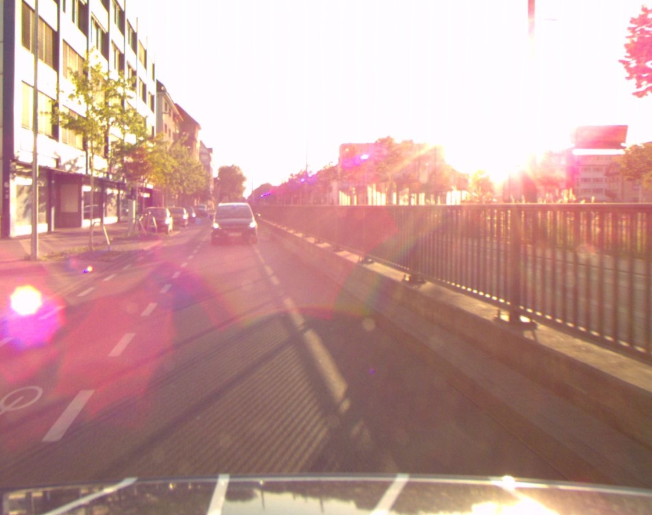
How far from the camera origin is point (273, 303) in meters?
8.80

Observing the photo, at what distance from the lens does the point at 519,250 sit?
187 inches

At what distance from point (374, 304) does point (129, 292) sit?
16.1 feet

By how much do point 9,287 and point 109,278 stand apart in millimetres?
2468

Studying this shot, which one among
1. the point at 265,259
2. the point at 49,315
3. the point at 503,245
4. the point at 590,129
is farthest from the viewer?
the point at 590,129

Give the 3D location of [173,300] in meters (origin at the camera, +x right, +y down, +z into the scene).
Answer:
(-2.75, 0.76, 9.08)

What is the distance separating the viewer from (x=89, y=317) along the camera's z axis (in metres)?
7.69

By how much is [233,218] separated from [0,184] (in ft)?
30.6

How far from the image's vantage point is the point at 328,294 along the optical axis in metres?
9.76

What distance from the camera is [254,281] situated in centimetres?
1113

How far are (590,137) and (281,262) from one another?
35.8ft

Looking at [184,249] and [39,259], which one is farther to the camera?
[184,249]

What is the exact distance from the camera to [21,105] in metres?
18.7

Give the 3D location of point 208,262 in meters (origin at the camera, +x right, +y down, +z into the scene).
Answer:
(-3.45, 0.15, 14.75)

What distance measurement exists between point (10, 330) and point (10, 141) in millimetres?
14663

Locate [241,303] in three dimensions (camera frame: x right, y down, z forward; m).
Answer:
(-1.47, 0.77, 8.79)

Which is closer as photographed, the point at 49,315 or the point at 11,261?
the point at 49,315

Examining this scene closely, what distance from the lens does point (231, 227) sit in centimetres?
1983

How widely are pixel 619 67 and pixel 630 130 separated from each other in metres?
7.10

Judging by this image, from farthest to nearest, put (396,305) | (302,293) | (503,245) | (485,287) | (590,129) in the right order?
(590,129) > (302,293) > (396,305) > (485,287) > (503,245)

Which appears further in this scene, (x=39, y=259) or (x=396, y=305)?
(x=39, y=259)

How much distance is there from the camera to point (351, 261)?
11.0 metres

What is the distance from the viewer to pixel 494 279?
16.8 feet
